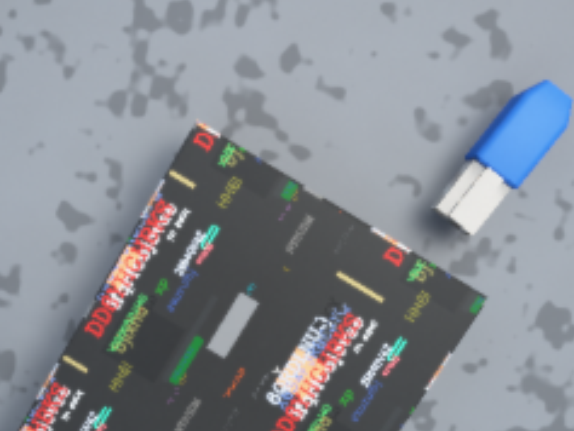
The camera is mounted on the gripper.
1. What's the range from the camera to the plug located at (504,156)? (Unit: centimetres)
18.6cm
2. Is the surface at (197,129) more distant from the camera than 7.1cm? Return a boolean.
True
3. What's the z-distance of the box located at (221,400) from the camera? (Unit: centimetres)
17.5cm
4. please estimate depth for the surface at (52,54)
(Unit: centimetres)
19.3cm
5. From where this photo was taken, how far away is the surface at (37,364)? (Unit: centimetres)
19.5cm
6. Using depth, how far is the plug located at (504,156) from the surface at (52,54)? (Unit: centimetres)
11.8cm
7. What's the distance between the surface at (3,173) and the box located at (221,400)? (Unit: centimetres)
8.5cm
